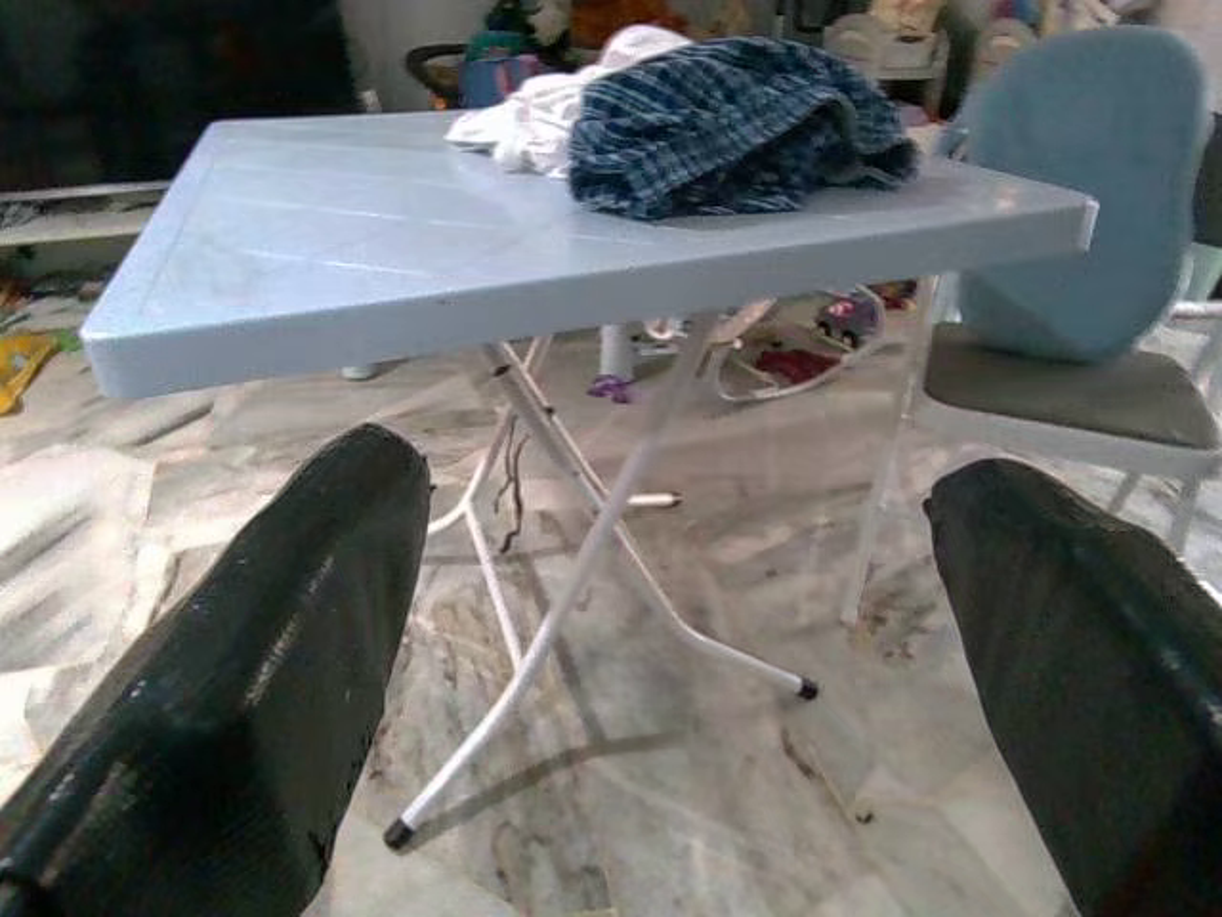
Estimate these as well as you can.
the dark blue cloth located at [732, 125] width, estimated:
13.8 cm
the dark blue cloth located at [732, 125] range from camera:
59.8 cm
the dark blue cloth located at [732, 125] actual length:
28.4 cm
